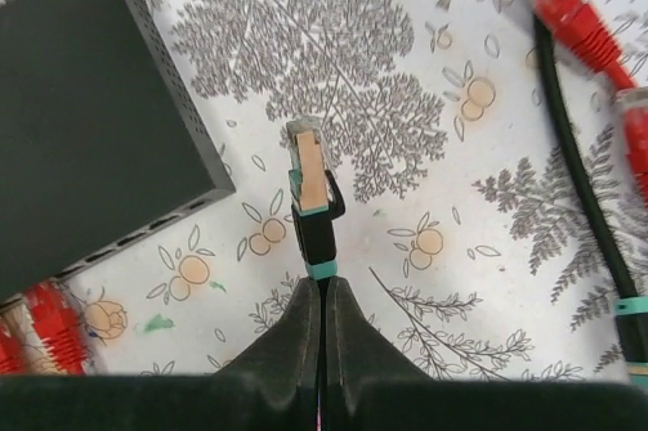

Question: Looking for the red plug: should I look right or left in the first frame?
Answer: left

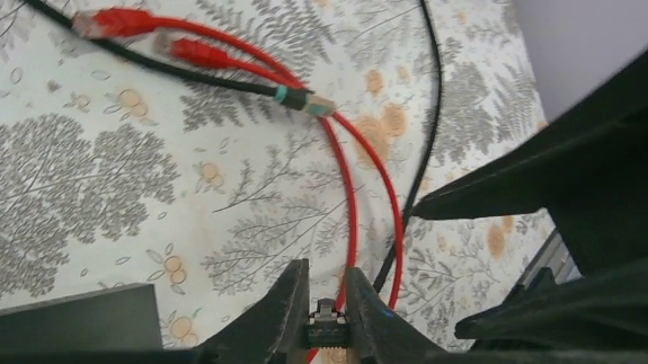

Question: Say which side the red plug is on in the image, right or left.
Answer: left

